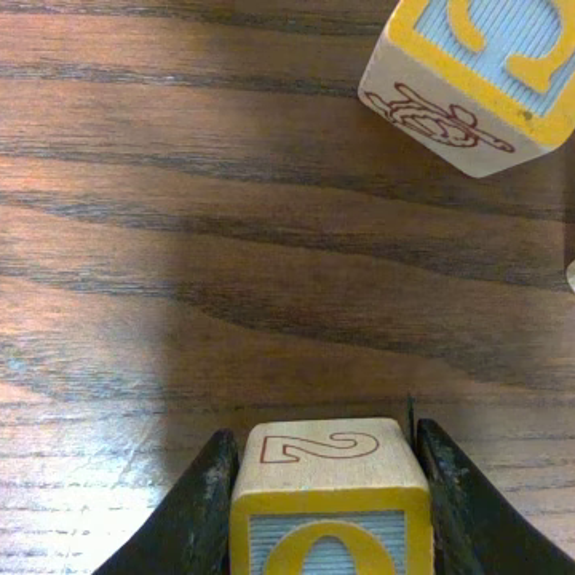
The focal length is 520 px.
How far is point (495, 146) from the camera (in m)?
0.081
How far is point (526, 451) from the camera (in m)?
0.107
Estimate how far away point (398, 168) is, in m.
0.102
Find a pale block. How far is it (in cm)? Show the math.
Position in the image: (329, 495)
Edges: (233, 496), (428, 496)
Size in pixels = 428 - 233 = 195 px
Real size ≈ 2.8 cm
Depth = focal length × real size / size in pixels = 520 × 2.8 / 195 = 7.5 cm
